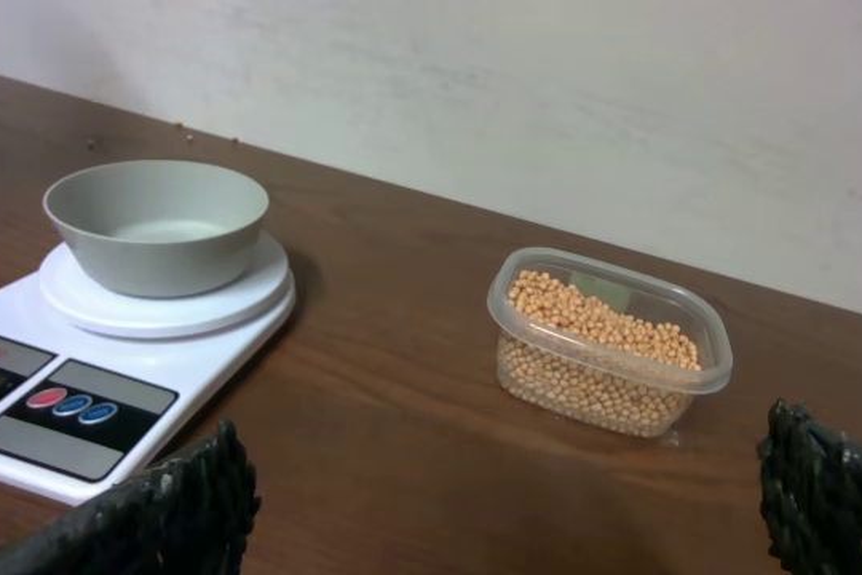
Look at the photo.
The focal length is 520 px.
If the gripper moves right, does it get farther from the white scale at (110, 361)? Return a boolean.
True
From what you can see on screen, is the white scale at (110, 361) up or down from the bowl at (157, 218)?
down
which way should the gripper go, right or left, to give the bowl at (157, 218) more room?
right
